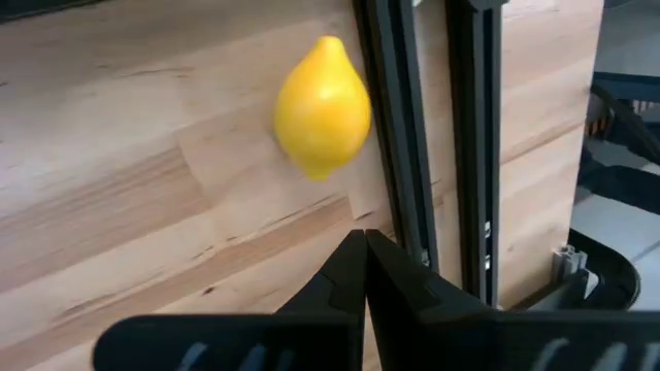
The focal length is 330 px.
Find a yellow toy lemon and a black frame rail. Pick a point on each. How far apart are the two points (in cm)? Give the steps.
Yellow toy lemon: pixel (324, 108), depth ≈ 14.3 cm
Black frame rail: pixel (384, 15), depth ≈ 15.7 cm
Gap in the image plane ≈ 5.5 cm
Depth gap = 15.7 - 14.3 = 1.4 cm
Straight-line distance = √(gap in the image plane² + depth gap²) = √(5.5² + 1.4²) = 5.7 cm
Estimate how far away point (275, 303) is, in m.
0.22
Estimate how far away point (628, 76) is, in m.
0.99
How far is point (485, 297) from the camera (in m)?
0.29
